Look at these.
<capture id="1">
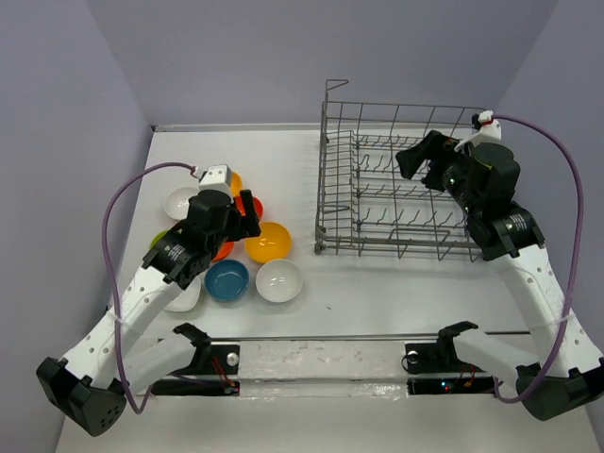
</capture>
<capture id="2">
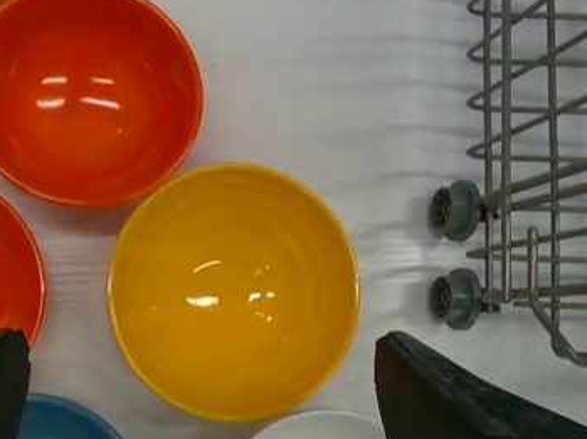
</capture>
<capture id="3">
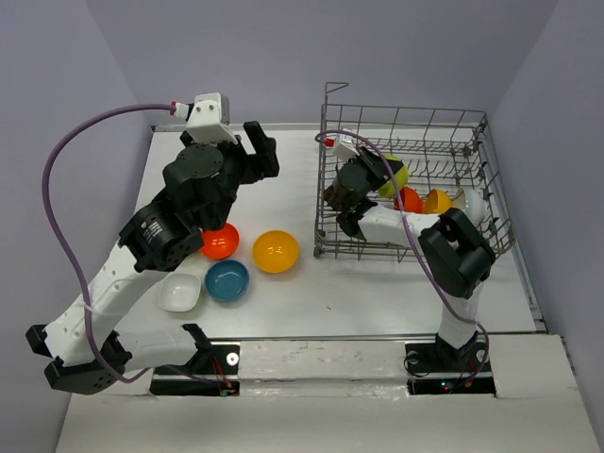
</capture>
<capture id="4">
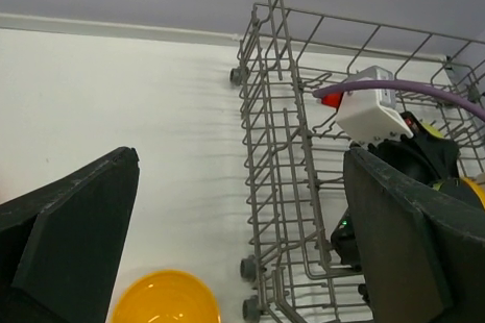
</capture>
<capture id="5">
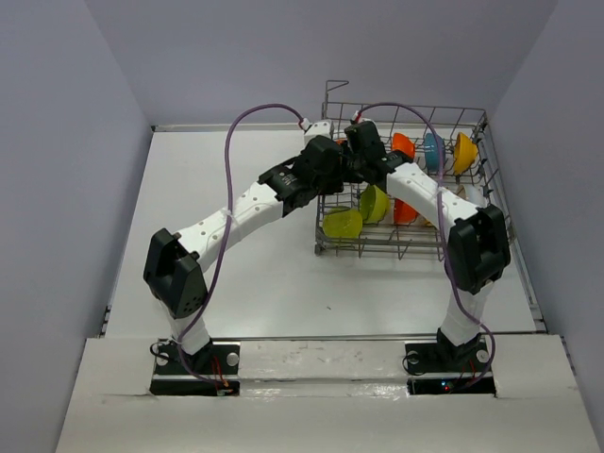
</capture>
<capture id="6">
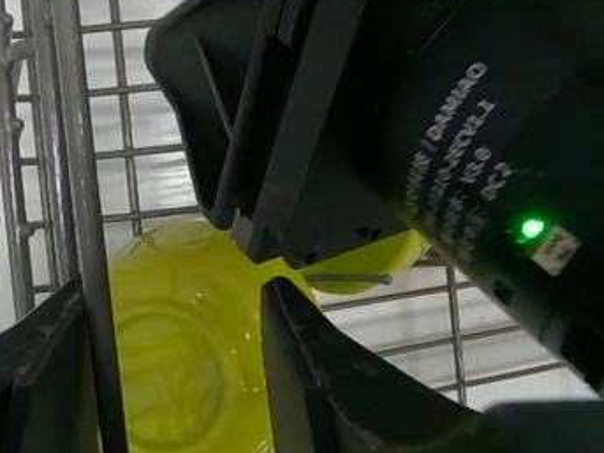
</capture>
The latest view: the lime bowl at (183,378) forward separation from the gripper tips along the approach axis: 28 mm
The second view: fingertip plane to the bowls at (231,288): 126 mm
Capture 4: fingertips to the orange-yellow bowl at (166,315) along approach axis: 32 mm
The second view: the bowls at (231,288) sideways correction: right 8 mm
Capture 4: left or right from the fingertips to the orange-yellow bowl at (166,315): left
